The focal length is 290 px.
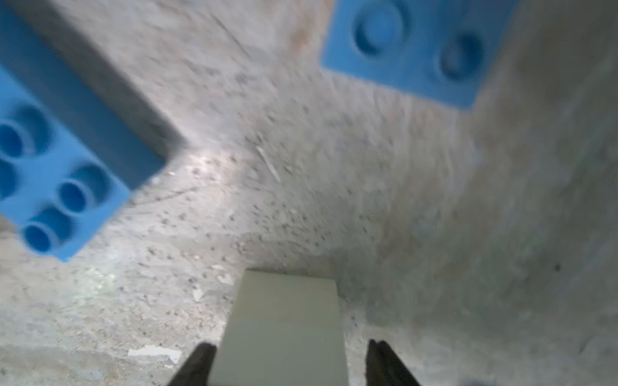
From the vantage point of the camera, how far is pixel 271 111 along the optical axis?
0.261ft

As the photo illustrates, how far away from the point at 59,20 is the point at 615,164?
0.502 feet

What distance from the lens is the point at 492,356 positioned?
12.1 centimetres

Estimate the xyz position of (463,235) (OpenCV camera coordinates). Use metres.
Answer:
(0.048, 0.012, 0.098)

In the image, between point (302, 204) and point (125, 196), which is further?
point (302, 204)

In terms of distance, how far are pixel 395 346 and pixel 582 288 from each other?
0.065 m

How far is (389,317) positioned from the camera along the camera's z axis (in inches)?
4.38

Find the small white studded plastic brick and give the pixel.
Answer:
(285, 302)

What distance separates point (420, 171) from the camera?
8.9 cm

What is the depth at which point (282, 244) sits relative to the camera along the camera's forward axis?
0.097 metres

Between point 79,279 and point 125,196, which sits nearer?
point 125,196

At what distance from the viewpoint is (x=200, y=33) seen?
0.071 m

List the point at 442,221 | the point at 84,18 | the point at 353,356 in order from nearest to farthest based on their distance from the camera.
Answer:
the point at 84,18, the point at 442,221, the point at 353,356

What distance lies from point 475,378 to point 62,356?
0.555 feet

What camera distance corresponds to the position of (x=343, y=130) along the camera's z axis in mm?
83

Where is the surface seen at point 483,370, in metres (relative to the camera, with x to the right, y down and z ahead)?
(0.068, 0.065, 0.124)

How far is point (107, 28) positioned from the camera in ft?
0.228

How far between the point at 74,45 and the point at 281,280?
0.279 ft
